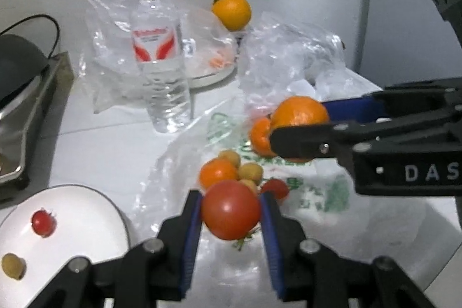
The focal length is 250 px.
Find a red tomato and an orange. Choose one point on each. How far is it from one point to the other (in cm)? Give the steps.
Red tomato: at (229, 207), depth: about 10.5 cm
Orange: at (218, 169), depth: about 24.9 cm
Difference across the image: about 1.1 cm
Depth difference = 24.9 - 10.5 = 14.4 cm
Distance = sqrt(difference across the image^2 + depth difference^2) = sqrt(1.1^2 + 14.4^2) = 14.4 cm
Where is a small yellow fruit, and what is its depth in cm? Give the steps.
Location: (250, 171)
Edges: (239, 168), (262, 175)
Apparent size = sqrt((262 - 239)^2 + (175 - 168)^2) = 24 px
Real size: about 2.6 cm
Depth = focal length * real size / apparent size = 250 * 2.6 / 24 = 27.1 cm
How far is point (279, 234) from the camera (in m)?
0.086
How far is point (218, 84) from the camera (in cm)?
47.1
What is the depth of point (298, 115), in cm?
15.0
